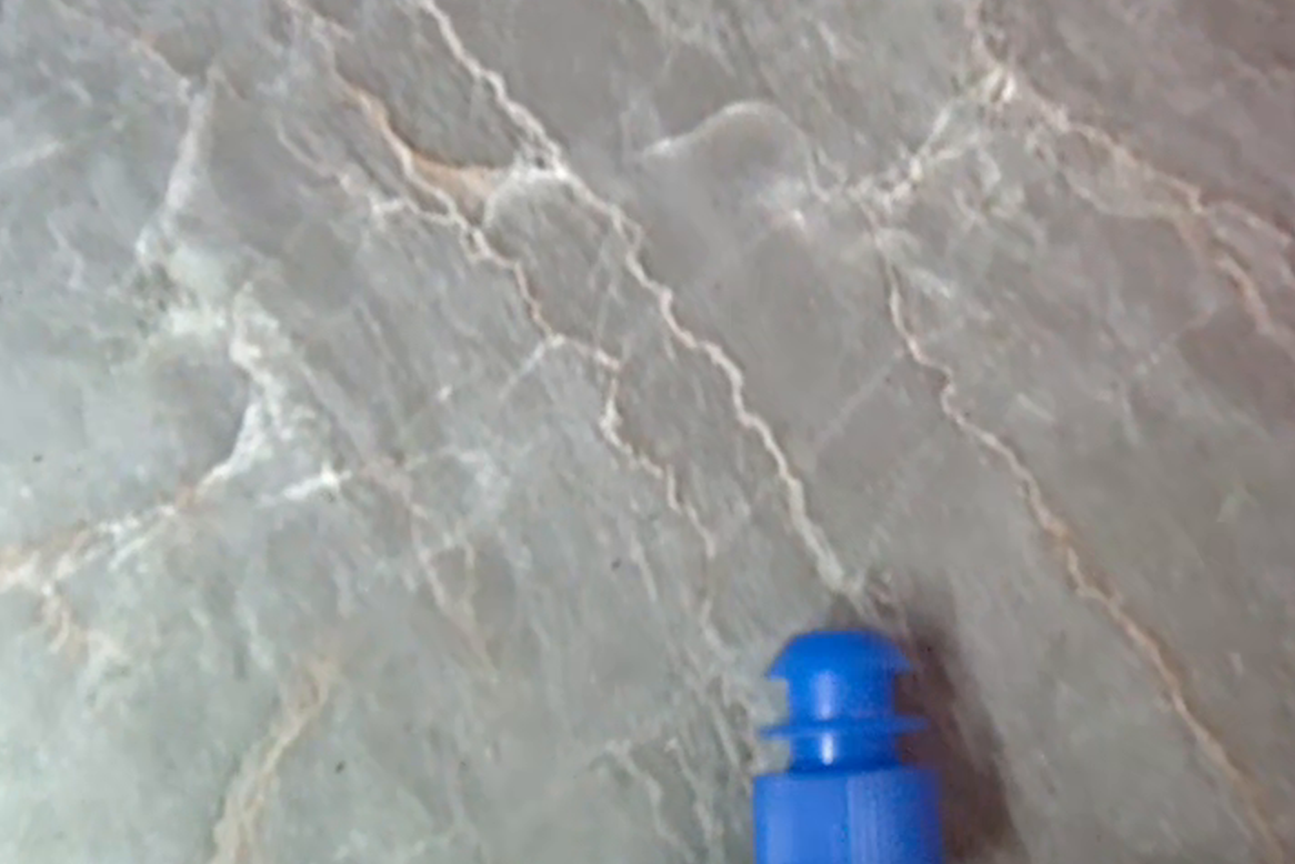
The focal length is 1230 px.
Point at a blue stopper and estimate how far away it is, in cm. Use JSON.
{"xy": [852, 819], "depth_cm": 9.7}
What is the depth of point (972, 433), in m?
0.12
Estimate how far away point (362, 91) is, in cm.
11.5
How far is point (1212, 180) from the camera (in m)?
0.12
